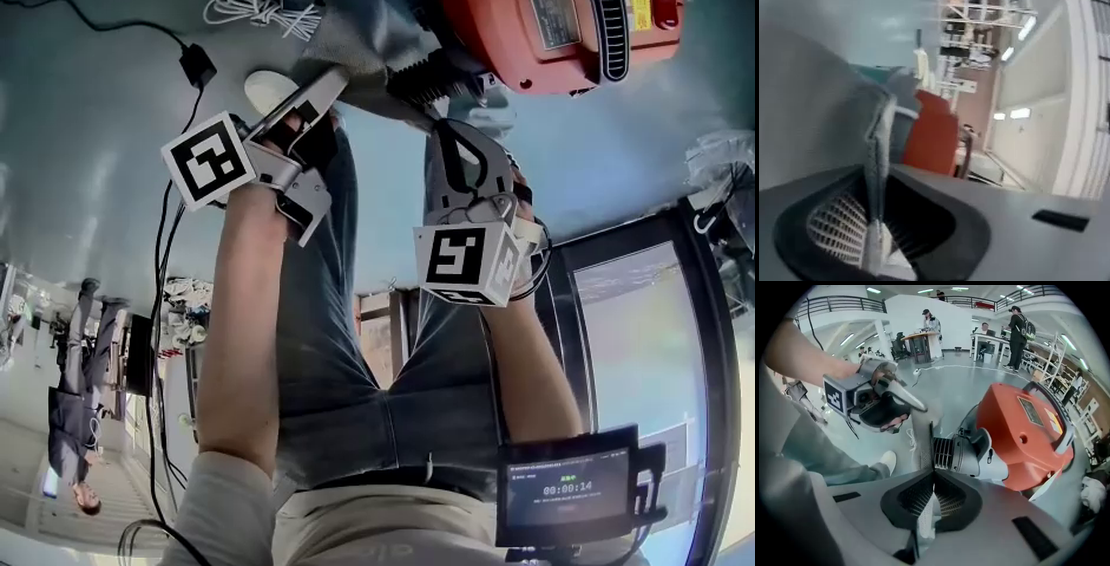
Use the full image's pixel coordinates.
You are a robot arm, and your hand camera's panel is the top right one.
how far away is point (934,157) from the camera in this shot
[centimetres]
roughly 21cm
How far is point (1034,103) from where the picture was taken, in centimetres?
roughly 411cm
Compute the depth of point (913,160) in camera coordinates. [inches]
roughly 8in
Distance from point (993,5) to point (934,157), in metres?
roughly 4.03m
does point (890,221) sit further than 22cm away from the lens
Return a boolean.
false
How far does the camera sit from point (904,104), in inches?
roughly 8in
